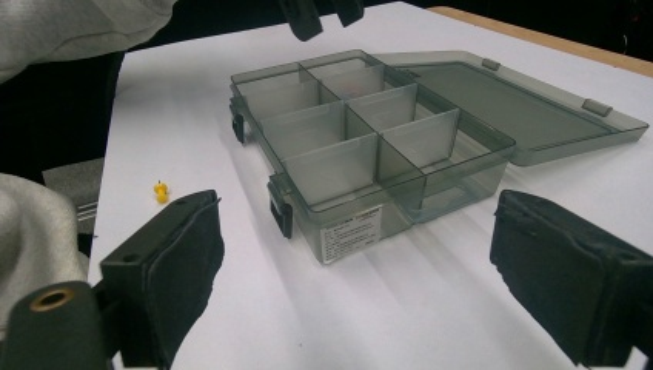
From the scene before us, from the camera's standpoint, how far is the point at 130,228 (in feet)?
0.707

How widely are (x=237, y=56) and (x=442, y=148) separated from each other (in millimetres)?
328

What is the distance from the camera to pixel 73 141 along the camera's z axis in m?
1.212

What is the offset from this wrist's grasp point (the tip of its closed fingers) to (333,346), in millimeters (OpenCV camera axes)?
(-5, 65, 39)

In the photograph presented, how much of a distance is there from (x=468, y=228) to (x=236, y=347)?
14.3 centimetres

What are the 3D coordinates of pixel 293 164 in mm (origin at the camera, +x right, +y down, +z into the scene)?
(-18, -12, 191)

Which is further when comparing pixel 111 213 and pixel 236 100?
pixel 236 100

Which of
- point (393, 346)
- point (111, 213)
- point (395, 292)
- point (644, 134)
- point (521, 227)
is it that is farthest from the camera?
point (644, 134)

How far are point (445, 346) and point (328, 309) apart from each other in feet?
0.183

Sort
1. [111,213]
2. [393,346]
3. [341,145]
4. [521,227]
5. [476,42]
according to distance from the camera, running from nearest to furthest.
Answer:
[521,227], [393,346], [341,145], [111,213], [476,42]

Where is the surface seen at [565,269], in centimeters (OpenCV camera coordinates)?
(4.8, 1.7, 6.7)

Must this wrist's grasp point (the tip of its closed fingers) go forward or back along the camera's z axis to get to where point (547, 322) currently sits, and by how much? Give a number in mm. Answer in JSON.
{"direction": "back", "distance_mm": 39}

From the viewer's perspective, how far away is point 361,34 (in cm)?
48.7

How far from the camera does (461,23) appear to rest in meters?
0.494

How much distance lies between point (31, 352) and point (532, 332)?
6.92 inches

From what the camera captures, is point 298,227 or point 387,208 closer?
point 387,208

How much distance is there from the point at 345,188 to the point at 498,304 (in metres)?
0.109

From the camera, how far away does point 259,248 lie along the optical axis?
0.197 metres

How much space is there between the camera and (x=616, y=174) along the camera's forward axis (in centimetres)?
22.5

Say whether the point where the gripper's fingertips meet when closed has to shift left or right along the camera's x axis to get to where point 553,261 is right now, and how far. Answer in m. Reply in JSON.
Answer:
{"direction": "right", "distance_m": 0.039}

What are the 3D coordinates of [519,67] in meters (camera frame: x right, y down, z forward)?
(0.213, -0.130, 0.364)

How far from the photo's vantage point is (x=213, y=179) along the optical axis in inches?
9.82

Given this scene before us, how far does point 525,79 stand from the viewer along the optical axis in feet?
1.073

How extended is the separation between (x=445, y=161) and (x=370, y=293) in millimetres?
124

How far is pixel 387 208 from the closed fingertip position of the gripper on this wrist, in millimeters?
66

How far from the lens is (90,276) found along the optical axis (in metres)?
0.191
